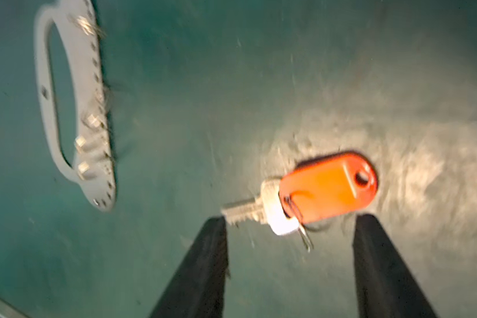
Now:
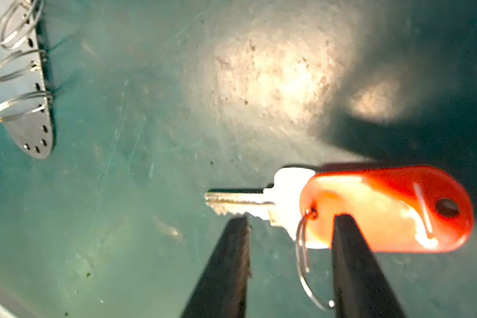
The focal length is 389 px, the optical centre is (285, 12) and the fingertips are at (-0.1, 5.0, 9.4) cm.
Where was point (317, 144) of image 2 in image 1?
[277, 161]
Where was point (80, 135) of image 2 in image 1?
[132, 186]
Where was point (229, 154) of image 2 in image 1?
[224, 177]
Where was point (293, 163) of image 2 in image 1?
[268, 177]
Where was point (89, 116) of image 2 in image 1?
[138, 171]
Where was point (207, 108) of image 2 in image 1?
[209, 150]
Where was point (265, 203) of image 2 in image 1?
[257, 208]
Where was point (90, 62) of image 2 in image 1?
[138, 132]
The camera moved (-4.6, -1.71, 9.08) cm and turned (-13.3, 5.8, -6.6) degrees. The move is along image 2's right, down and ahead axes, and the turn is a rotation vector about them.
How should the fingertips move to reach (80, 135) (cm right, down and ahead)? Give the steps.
In image 1: (132, 186)
Lens distortion: small, but non-square pixels can throw off triangulation
Depth ≈ 17.0 cm
Right of the camera ≈ -9.0 cm
Down from the camera ≈ 5.0 cm
From the fingertips = (right, down, depth) - fingertips = (-9.0, 5.0, 17.0) - (-0.1, 5.0, 9.4) = (-8.9, 0.0, 7.6) cm
Between the fingers? no
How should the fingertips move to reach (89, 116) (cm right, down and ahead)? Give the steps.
In image 1: (138, 171)
Lens distortion: small, but non-square pixels can throw off triangulation
Depth ≈ 16.4 cm
Right of the camera ≈ -8.3 cm
Down from the camera ≈ 4.1 cm
From the fingertips = (right, down, depth) - fingertips = (-8.3, 4.1, 16.4) - (-0.1, 5.0, 9.4) = (-8.2, -0.9, 7.0) cm
Between the fingers? no
